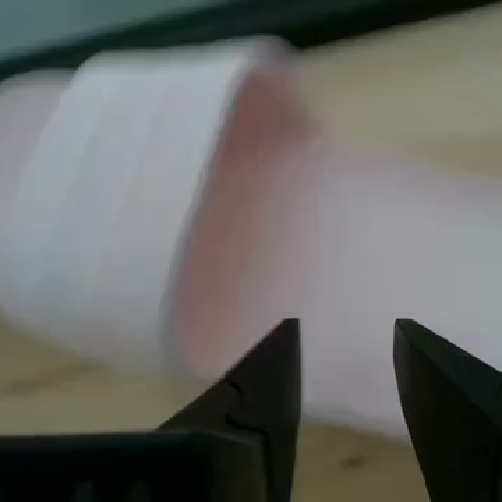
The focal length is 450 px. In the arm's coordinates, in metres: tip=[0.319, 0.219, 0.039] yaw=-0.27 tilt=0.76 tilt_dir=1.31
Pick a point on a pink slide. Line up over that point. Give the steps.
Pink slide: pixel (170, 218)
Going straight down, the gripper lands at: (339, 362)
Gap right in the picture ≈ -0.042 m
Gap up in the picture ≈ 0.024 m
Picture right, in the arm's axes = (cos(yaw), sin(yaw)) = (cos(-0.27), sin(-0.27)) = (0.964, -0.267)
Picture up, in the arm's axes = (-sin(yaw), cos(yaw)) = (0.267, 0.964)
Move = gap right × picture right + gap up × picture up = -0.042 × (0.964, -0.267) + 0.024 × (0.267, 0.964) = (-0.034, 0.034) m
Target = tip + move = (0.319, 0.219) + (-0.034, 0.034) = (0.285, 0.253) m
Length of the move = √((-0.034)² + 0.034²) = 0.048 m
Lined up before moving (within 0.02 m)? 0.048 ≥ 0.02, so no
